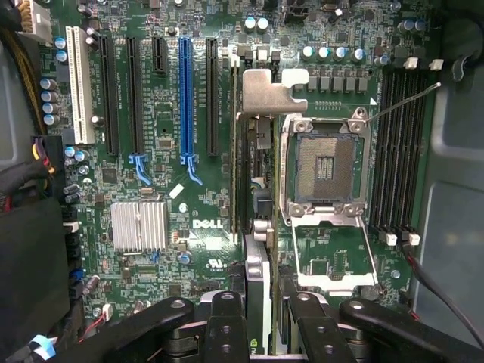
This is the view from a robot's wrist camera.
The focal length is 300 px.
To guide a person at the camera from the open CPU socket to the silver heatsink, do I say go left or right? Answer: left
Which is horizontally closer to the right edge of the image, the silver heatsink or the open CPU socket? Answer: the open CPU socket
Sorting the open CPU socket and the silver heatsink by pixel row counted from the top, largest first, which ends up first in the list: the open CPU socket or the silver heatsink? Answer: the silver heatsink
